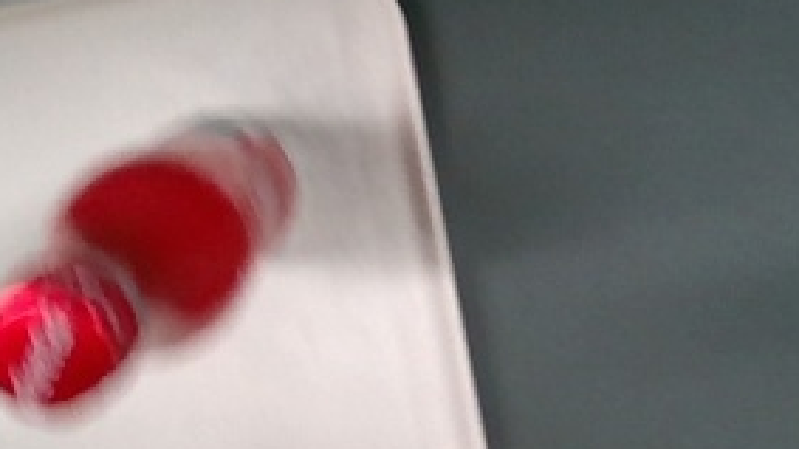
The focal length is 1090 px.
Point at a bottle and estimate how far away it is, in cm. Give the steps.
Location: (153, 249)
Edges: (88, 180), (179, 340)
Apparent span = √((179 - 88)² + (340 - 180)²) = 184 px
Actual span ≈ 4.6 cm
Depth = focal length × actual span / apparent span = 1090 × 4.6 / 184 = 27.2 cm
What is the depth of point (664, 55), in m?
0.37
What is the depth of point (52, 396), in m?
0.23
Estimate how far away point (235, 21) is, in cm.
36.4
